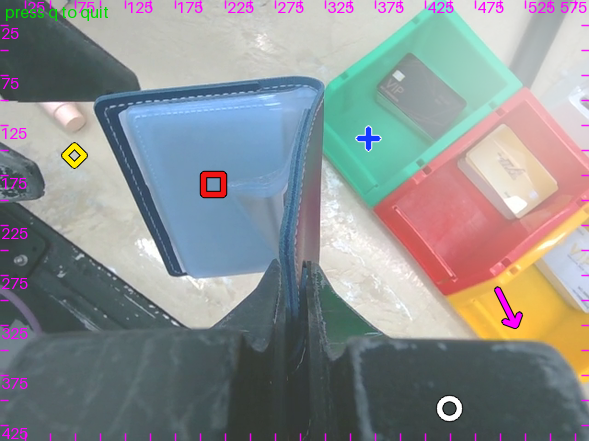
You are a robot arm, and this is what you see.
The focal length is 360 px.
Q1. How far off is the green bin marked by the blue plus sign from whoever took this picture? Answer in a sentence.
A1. The green bin marked by the blue plus sign lies at roughly 16.7 inches from the camera.

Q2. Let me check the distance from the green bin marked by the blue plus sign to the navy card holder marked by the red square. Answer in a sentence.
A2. In the real scene, the green bin marked by the blue plus sign and the navy card holder marked by the red square are separated by 12.4 inches, point to point.

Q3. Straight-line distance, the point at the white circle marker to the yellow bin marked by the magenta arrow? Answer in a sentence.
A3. Between the point at the white circle marker and the yellow bin marked by the magenta arrow, the distance is 17.5 inches.

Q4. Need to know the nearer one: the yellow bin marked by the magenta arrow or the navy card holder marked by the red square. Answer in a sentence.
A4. Of the yellow bin marked by the magenta arrow and the navy card holder marked by the red square, the shallower in depth is the navy card holder.

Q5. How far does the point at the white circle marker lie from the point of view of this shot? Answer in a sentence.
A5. Looking through the camera, the point at the white circle marker is about 1.2 inches away.

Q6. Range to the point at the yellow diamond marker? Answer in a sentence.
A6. Measured from the camera, the point at the yellow diamond marker is 17.7 inches away.

